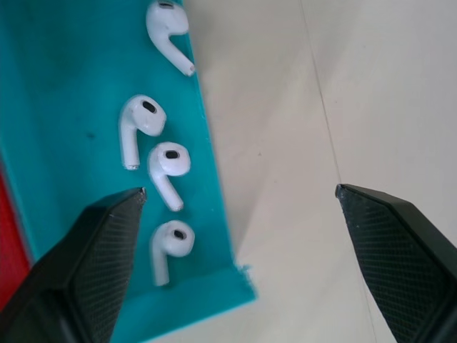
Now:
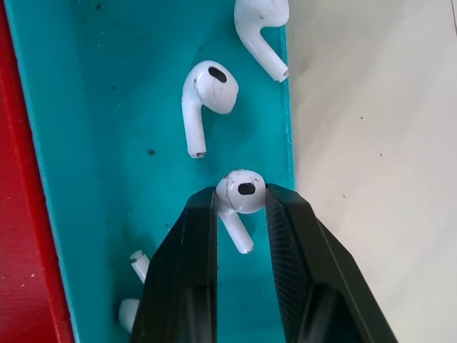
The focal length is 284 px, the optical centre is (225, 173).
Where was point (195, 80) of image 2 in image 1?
[131, 110]
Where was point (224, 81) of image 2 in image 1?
[154, 111]
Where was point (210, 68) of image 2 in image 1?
[143, 102]
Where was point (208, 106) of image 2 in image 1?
[142, 130]
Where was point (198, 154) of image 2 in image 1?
[132, 166]
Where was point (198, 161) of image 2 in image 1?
[132, 174]
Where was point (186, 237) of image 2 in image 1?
on the gripper
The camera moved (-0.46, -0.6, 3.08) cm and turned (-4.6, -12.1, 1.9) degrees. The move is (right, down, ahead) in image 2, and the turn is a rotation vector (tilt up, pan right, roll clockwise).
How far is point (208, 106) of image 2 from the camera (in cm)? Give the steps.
In image 1: (142, 130)
Lens distortion: small
With the camera's turn undone = (142, 130) rotated by (4.6, 12.1, -1.9) degrees = (202, 110)
Parallax in x = 202 − 208 = -6 px, too small to triangulate
Depth ≈ 10.7 cm
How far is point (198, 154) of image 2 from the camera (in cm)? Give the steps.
In image 1: (132, 166)
Lens distortion: small
With the camera's turn undone = (132, 166) rotated by (4.6, 12.1, -1.9) degrees = (194, 146)
Parallax in y = 146 − 154 = -8 px, too small to triangulate
Depth ≈ 11.9 cm
